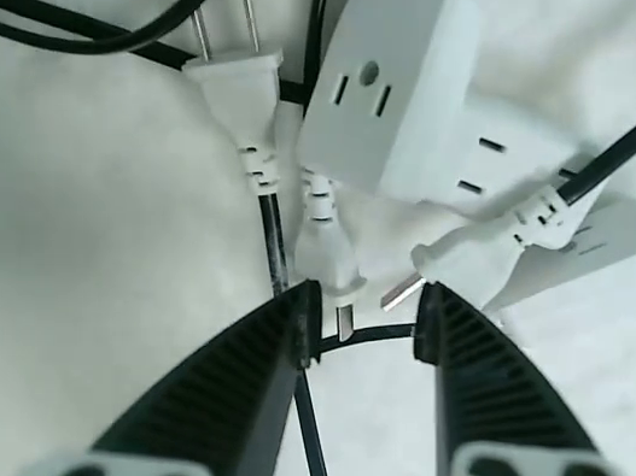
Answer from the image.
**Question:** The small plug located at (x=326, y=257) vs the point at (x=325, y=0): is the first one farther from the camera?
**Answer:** Yes.

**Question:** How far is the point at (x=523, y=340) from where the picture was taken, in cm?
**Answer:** The distance from the camera to the point at (x=523, y=340) is 14.9 cm.

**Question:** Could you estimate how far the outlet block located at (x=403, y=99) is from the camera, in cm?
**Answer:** From where the picture was taken, the outlet block located at (x=403, y=99) is about 12.4 cm away.

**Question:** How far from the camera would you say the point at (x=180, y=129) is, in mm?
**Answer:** The depth of the point at (x=180, y=129) is 158 mm.

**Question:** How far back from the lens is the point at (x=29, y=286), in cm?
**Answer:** From the viewpoint of this photo, the point at (x=29, y=286) is 18.7 cm away.

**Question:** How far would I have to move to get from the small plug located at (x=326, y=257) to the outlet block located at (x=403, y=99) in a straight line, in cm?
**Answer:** Going straight from the small plug located at (x=326, y=257) to the outlet block located at (x=403, y=99) covers 5.8 cm.

